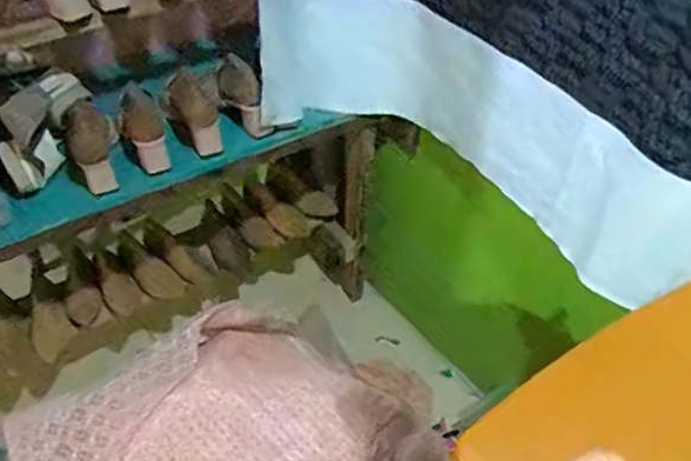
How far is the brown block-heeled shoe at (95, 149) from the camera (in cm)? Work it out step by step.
Edges: (85, 101), (95, 196)
True size across the view ≈ 16.7 cm
Size in the image = √((95 - 85)² + (196 - 101)²) = 96 px
Focal length ≈ 670 px
Distance = focal length × true size / size in the image = 670 × 16.7 / 96 = 116.6 cm
